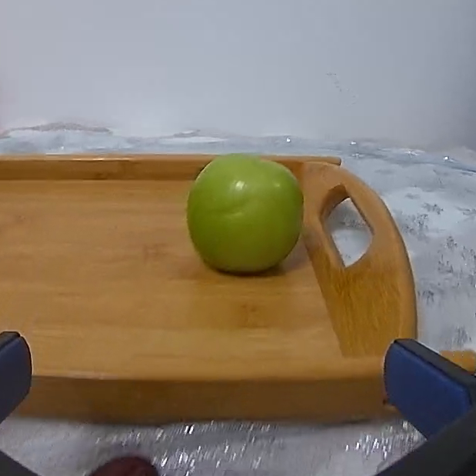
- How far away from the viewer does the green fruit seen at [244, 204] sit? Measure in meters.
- approx. 0.267 m
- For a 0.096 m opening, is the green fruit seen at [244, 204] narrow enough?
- yep
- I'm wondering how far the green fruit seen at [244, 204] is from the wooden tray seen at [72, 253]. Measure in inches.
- approx. 4.0 in
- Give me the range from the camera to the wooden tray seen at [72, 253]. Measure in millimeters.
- approx. 306 mm
